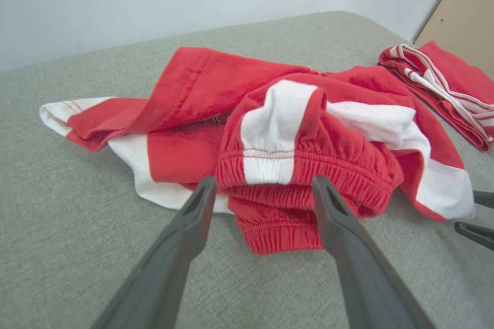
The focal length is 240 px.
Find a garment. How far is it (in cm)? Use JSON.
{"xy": [263, 124], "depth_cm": 10.7}
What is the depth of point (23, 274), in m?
0.119
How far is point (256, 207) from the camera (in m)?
0.135
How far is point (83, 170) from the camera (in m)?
0.160
